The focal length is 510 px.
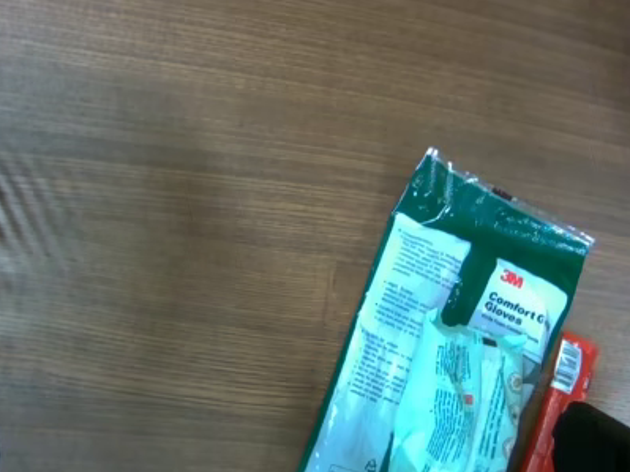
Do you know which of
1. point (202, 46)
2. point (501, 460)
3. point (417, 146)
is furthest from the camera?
point (417, 146)

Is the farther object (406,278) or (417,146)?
(417,146)

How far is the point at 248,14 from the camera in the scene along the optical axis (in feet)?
1.106

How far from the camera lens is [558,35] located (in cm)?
38.3

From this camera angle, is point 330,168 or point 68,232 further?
point 330,168

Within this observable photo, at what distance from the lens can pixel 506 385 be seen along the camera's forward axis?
30.3cm

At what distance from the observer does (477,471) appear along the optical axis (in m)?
0.287

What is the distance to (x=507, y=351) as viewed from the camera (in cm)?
31.2

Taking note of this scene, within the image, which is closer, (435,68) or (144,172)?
(144,172)

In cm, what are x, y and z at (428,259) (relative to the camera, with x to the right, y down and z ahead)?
(7.0, 1.5, 32.5)

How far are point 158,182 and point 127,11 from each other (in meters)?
0.111

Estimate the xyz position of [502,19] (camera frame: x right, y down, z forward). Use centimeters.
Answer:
(13.3, -15.3, 37.5)

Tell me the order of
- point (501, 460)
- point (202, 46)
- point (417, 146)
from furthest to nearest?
point (417, 146)
point (202, 46)
point (501, 460)

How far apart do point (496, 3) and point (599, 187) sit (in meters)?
0.149

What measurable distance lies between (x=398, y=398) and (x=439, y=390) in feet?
0.087

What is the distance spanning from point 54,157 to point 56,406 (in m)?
0.147

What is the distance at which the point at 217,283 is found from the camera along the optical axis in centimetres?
31.2

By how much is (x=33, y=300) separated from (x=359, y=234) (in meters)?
0.202

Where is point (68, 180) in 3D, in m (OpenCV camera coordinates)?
(-0.148, -0.033, 0.301)

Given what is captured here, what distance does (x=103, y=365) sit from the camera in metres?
0.293

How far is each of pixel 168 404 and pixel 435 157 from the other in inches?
9.02

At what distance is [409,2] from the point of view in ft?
1.187

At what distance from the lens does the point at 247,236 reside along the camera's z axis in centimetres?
32.0
